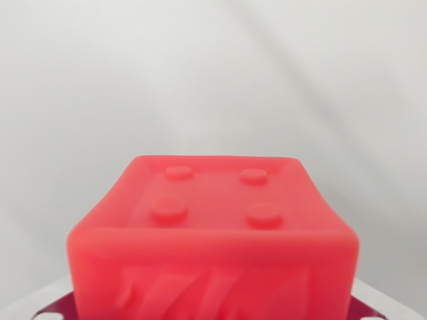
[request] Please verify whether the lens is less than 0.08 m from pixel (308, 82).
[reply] nope
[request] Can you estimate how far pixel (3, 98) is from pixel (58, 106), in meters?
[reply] 0.028 m
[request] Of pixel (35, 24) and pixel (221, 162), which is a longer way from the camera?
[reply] pixel (35, 24)
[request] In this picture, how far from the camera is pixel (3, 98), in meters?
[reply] 0.173 m
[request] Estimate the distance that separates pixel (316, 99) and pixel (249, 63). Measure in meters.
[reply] 0.040 m
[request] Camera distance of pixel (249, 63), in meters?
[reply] 0.171 m
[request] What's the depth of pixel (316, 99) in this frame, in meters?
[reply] 0.176 m
